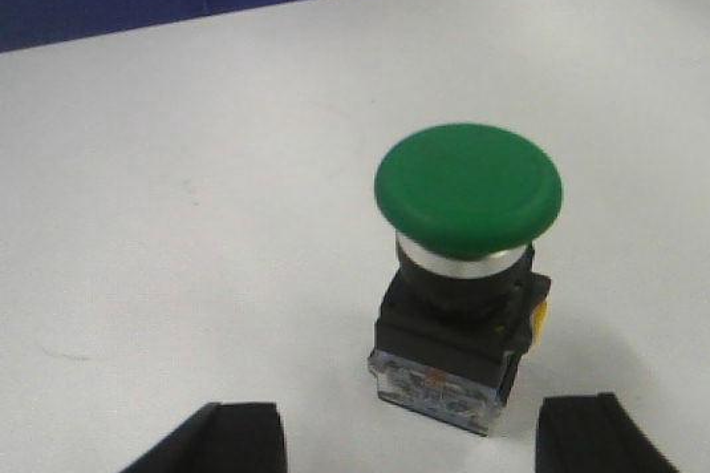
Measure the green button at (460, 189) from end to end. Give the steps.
True span ≈ 3.5 cm
Edges: (380, 210), (553, 167)
Span in the image = √((553 − 380)² + (210 − 167)²) = 178 px
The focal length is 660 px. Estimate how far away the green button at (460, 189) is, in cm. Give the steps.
Distance = focal length × true span ÷ span in the image = 660 × 3.5 ÷ 178 = 13.0 cm
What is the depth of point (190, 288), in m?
0.20
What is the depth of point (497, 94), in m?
0.28
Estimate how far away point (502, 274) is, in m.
0.13
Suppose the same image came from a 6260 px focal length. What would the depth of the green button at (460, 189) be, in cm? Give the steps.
Distance = focal length × true span ÷ span in the image = 6260 × 3.5 ÷ 178 = 123.1 cm
